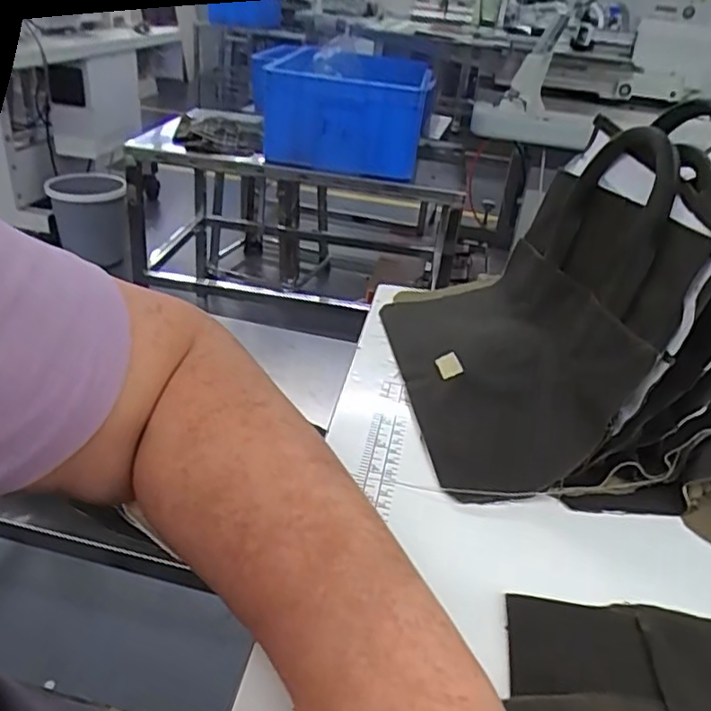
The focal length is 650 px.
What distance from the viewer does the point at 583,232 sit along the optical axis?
482 millimetres

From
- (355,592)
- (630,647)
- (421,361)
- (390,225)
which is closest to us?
(355,592)

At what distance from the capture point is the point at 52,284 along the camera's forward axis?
265 mm

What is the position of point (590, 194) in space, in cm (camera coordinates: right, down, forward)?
(17.7, -12.1, 48.6)

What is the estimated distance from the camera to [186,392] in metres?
0.292

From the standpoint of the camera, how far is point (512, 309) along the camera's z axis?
1.761 ft

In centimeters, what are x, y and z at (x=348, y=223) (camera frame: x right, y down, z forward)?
(-3.0, -59.0, 289.7)

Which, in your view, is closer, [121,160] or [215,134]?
[215,134]

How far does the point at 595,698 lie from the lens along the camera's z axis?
0.268 metres

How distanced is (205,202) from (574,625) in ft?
6.393

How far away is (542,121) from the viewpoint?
5.159 ft

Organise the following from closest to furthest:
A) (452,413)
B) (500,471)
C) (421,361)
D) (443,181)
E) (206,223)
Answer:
(500,471)
(452,413)
(421,361)
(443,181)
(206,223)

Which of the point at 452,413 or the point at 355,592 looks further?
the point at 452,413

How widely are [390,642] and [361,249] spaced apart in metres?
2.180

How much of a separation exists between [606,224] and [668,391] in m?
0.159

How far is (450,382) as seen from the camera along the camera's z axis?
0.461 metres

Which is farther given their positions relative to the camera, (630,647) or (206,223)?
(206,223)

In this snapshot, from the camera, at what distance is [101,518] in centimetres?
65.3

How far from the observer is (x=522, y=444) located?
392mm

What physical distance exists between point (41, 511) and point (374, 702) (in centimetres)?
56.7

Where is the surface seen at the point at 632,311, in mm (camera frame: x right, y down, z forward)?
(162, -26, 378)

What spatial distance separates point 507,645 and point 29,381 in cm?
23.9

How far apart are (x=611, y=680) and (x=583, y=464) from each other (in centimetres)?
12.1
